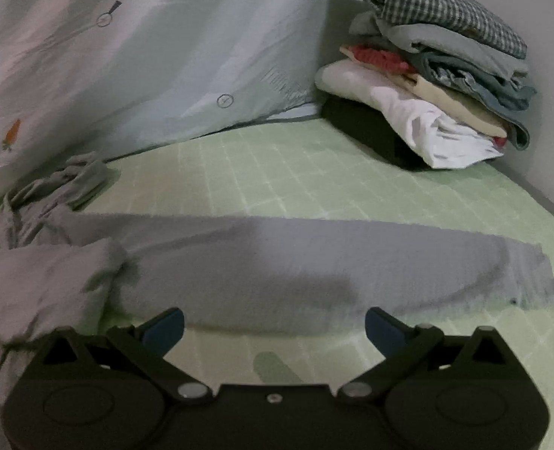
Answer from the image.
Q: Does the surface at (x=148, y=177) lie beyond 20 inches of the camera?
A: No.
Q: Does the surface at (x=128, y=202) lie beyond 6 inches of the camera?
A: Yes.
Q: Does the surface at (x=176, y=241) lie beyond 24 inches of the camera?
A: No.
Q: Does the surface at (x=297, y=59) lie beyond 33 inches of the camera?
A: No.
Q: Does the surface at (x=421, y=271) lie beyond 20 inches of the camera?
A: No.
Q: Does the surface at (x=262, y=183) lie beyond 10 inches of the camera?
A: Yes.
